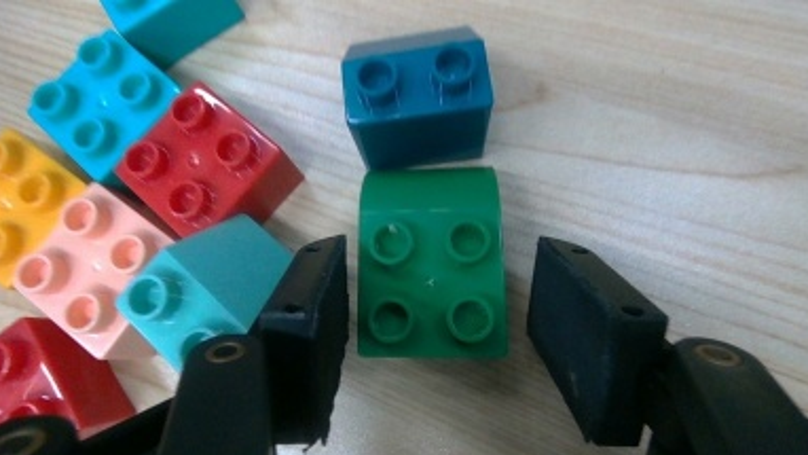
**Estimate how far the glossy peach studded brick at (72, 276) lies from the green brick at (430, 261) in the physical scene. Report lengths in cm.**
8.6 cm.

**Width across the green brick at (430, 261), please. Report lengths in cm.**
2.6 cm.

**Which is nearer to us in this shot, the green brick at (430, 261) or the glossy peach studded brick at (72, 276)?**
The green brick.

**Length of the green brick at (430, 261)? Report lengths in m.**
0.038 m.

